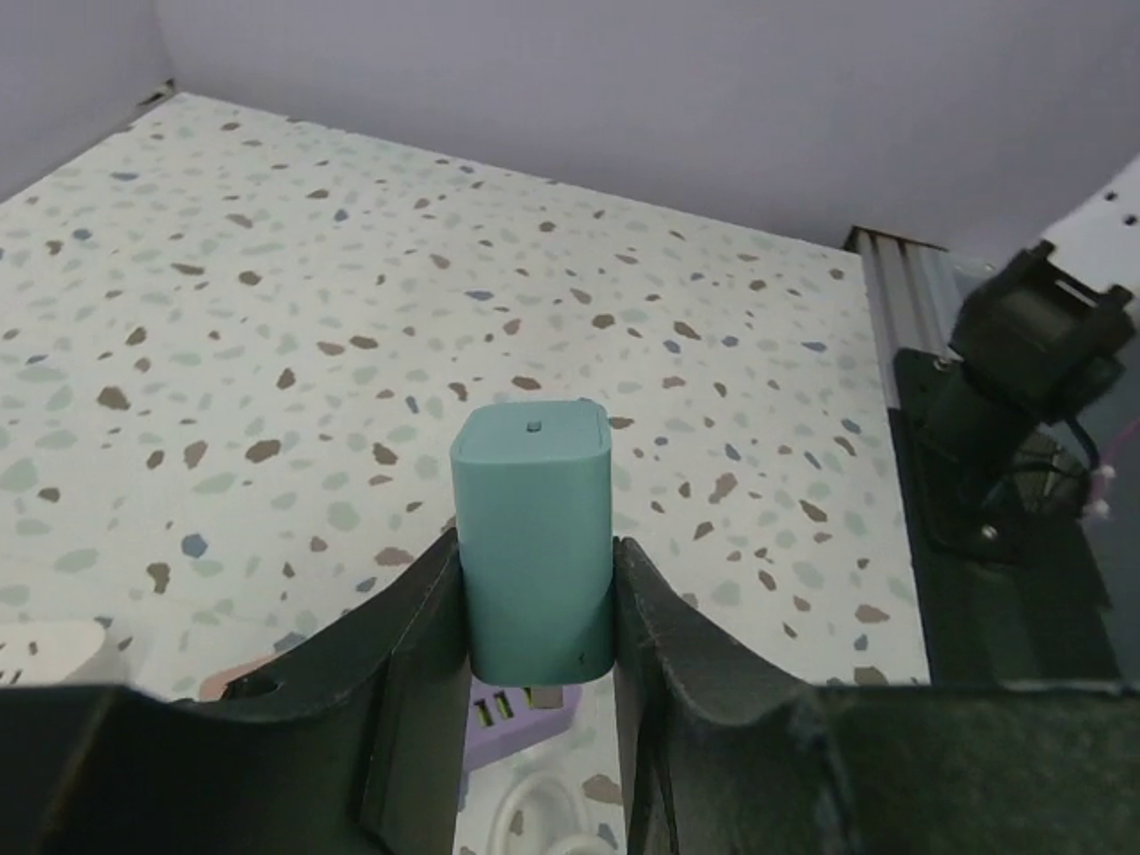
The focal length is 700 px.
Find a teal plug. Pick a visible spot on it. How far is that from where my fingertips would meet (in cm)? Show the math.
Where the fingertips would meet: at (542, 548), depth ≈ 14.8 cm
Teal plug: at (528, 462), depth ≈ 11.1 cm
Ahead = object depth - fingertip depth = 11.1 - 14.8 = -3.7 cm
Right of the fingertips ≈ 0.0 cm
Down from the fingertips ≈ -2.0 cm
Straight-line distance = sqrt(ahead^2 + right^2 + down^2) = sqrt((-3.7)^2 + 0.0^2 + (-2.0)^2) = 4.2 cm
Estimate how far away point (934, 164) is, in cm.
65.1
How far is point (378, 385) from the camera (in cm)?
46.6
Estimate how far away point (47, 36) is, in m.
0.579
